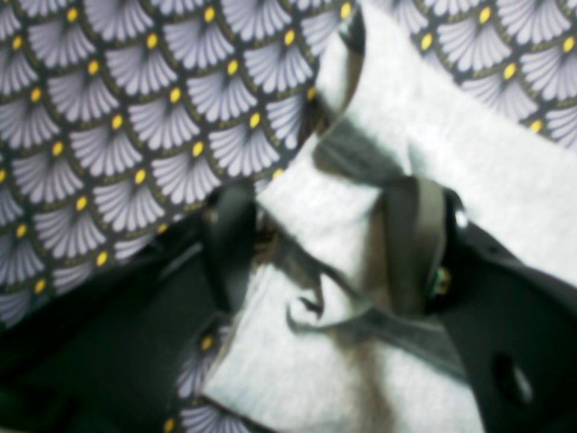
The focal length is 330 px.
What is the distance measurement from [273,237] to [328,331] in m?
0.045

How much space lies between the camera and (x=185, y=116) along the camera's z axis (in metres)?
0.151

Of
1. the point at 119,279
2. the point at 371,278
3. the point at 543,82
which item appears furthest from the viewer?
the point at 543,82

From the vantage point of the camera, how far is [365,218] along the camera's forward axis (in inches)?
4.61

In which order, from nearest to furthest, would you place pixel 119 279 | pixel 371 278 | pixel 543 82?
pixel 119 279 < pixel 371 278 < pixel 543 82

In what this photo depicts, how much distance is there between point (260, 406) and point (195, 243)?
0.285ft

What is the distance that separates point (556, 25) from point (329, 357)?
0.177 metres

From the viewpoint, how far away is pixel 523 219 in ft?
0.405

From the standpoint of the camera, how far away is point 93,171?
0.154 m

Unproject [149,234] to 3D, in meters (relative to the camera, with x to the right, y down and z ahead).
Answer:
(-0.059, 0.008, 0.149)

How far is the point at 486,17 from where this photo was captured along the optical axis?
0.447 feet

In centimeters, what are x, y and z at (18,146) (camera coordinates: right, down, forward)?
(-12.0, -3.1, 15.9)

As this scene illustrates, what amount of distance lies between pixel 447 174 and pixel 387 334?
69mm

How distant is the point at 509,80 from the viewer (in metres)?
0.134

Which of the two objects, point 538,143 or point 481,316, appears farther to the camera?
point 538,143

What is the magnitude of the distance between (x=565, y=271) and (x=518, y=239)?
0.083 feet

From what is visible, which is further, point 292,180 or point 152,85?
point 152,85

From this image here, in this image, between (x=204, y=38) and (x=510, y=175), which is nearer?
(x=510, y=175)

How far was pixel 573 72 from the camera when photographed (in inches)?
5.16

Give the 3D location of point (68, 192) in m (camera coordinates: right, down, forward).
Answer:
(-0.096, -0.010, 0.154)

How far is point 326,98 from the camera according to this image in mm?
135

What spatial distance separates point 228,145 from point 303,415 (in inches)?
4.66

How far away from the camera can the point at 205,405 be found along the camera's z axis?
0.143 meters
